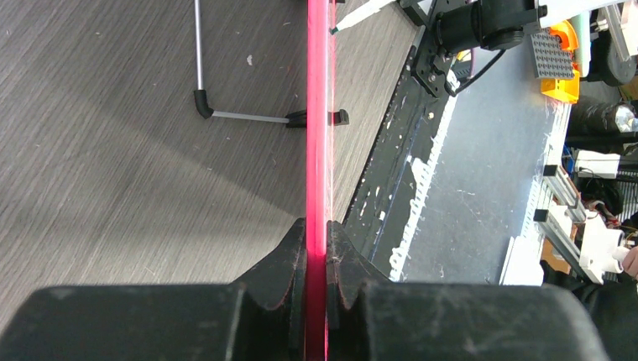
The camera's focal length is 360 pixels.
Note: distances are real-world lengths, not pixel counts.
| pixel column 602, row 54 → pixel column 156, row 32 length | 1.760 meters |
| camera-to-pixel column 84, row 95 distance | 0.274 meters |
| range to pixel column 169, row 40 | 0.313 meters |
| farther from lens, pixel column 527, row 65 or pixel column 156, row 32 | pixel column 527, row 65 |
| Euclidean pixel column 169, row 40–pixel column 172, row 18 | 0.020 meters |
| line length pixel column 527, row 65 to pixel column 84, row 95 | 0.820 meters |
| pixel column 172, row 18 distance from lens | 0.315 meters |
